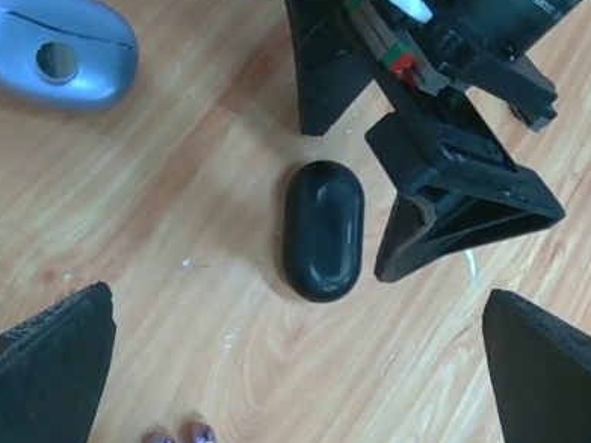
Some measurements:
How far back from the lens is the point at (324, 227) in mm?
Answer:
301
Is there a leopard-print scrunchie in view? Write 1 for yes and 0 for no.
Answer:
0
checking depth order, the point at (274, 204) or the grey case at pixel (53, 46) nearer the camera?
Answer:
grey case at pixel (53, 46)
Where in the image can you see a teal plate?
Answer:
Teal plate not found.
